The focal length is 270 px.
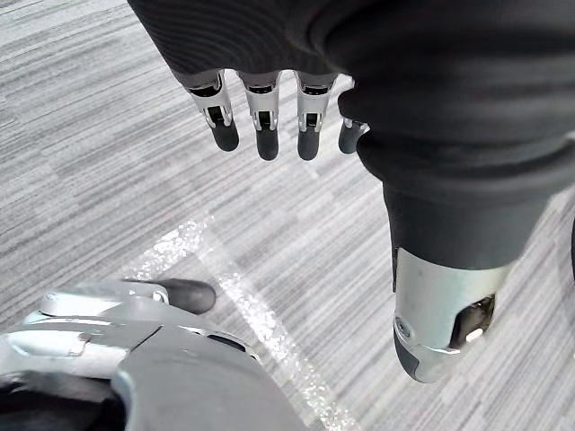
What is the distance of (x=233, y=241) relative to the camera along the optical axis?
54.8 cm

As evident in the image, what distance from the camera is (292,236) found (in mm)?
585

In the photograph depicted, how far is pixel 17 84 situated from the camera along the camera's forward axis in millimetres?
487

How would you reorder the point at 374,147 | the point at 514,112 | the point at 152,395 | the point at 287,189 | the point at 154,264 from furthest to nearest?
the point at 287,189 → the point at 154,264 → the point at 152,395 → the point at 374,147 → the point at 514,112

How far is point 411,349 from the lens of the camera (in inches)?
3.82

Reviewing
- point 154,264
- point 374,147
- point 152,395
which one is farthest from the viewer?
point 154,264

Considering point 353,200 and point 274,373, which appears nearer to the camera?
point 274,373

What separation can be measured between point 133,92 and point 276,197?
35.1 cm

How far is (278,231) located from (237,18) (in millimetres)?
513

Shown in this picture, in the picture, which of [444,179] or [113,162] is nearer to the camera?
[444,179]

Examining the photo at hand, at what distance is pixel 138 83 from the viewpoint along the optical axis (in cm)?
54.7

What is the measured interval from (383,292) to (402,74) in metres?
0.626

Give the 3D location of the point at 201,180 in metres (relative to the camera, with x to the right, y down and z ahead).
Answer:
(-0.189, -0.087, 0.549)

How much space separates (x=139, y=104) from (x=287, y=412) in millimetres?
594

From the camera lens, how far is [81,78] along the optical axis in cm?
52.0

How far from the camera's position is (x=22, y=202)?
1.512 feet

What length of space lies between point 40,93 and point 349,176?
0.628 meters

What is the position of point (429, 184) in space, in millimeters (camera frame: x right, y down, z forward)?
(30, -9, 61)

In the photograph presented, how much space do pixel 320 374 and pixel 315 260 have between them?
23.3 centimetres

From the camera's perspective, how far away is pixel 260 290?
55.0 cm

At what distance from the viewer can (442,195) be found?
61 mm

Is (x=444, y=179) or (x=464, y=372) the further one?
(x=464, y=372)

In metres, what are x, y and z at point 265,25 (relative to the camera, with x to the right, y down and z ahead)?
(-0.008, -0.051, 0.070)
